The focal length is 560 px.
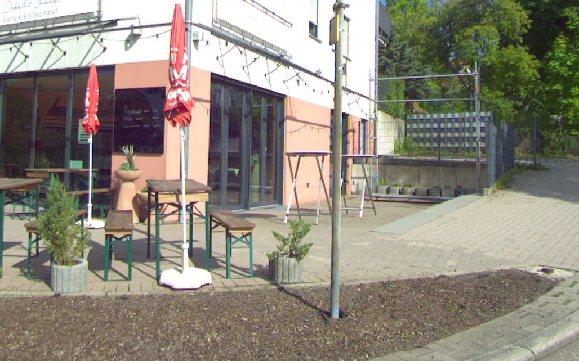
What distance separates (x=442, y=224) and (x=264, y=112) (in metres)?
5.16

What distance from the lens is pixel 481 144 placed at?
47.9 ft

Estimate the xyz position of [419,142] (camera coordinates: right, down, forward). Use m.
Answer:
(5.50, -1.64, 25.65)

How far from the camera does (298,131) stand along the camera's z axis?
13.6 m

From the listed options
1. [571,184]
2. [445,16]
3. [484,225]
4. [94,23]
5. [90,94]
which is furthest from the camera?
[445,16]

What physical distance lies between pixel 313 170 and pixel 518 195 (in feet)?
15.9

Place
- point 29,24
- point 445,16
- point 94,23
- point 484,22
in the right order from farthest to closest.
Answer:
1. point 445,16
2. point 484,22
3. point 29,24
4. point 94,23

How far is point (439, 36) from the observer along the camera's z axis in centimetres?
2788

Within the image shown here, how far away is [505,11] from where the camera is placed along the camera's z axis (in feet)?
88.3

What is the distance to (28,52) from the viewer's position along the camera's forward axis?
955cm

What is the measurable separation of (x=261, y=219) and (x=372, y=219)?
1864mm

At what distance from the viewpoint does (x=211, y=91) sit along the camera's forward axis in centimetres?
959

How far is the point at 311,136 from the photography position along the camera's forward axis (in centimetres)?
1444

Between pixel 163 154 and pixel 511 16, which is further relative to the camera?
pixel 511 16

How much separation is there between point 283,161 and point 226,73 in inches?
132

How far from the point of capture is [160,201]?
186 inches

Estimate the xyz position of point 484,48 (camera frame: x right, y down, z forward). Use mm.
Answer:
(8622, -5823, 26747)

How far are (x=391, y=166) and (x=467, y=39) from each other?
36.0ft

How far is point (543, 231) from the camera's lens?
7797 mm

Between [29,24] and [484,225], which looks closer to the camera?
[484,225]

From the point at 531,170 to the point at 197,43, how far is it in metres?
10.2

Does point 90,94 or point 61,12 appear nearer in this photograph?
point 90,94

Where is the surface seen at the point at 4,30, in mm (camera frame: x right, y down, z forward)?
(-5414, -2725, 9760)
